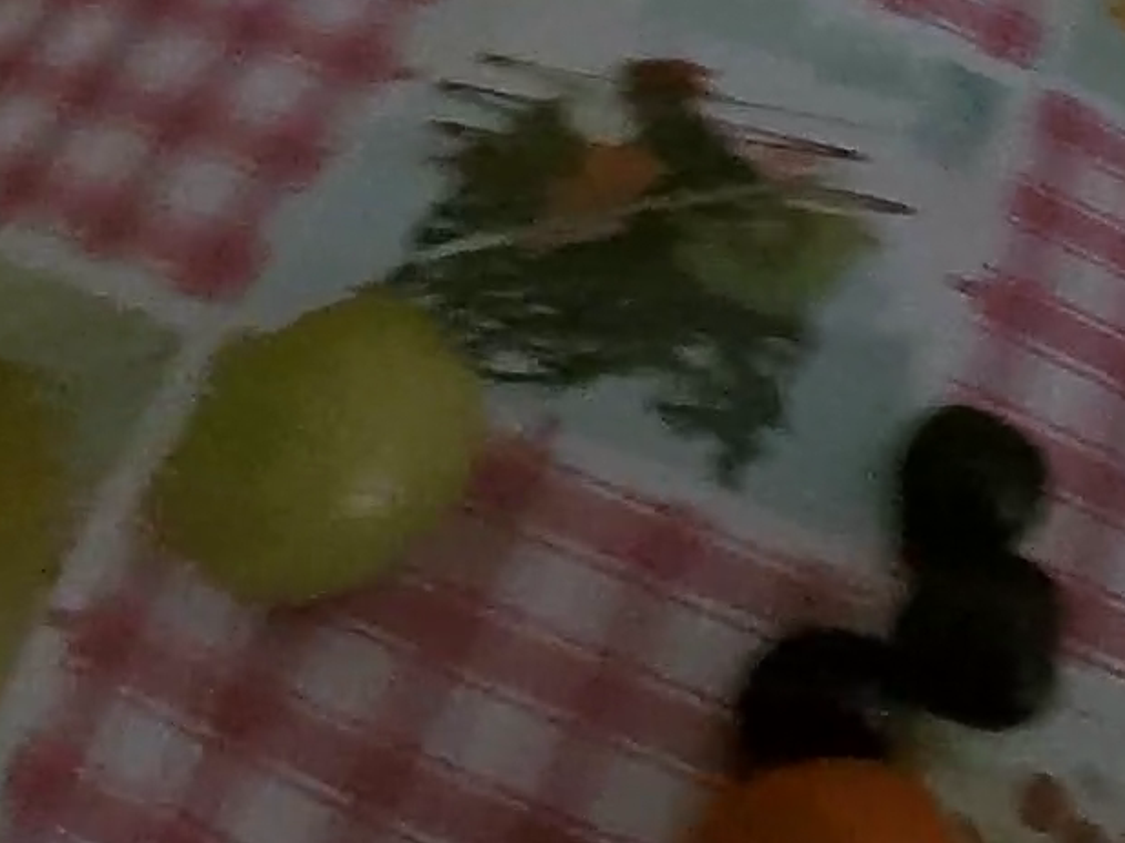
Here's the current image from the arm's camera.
Input: Tapping the green fruit at [330, 442] on its right edge sends it which way, toward the centre or away from the centre of the image?
Output: Away from the centre
Input: Suppose the image is mirrored so that its top and bottom trade places. Is the green fruit at [330, 442] then on the left or right side?
Output: Left
